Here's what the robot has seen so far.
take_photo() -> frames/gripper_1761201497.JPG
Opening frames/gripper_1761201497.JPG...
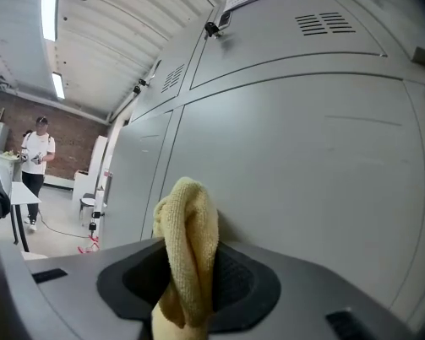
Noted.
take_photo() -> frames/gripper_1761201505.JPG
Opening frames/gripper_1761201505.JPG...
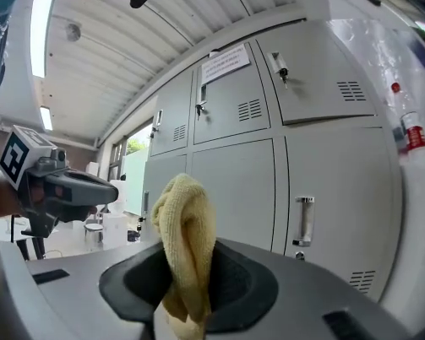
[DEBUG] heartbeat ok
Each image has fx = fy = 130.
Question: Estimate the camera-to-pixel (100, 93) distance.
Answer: 64.1 in

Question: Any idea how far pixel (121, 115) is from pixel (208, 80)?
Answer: 107.1 in

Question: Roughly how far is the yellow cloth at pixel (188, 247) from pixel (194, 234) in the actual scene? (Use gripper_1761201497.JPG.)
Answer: 0.4 in

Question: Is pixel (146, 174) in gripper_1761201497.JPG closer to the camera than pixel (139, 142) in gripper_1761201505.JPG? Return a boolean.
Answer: True

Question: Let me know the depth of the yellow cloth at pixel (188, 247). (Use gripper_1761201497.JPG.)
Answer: 2.9 in

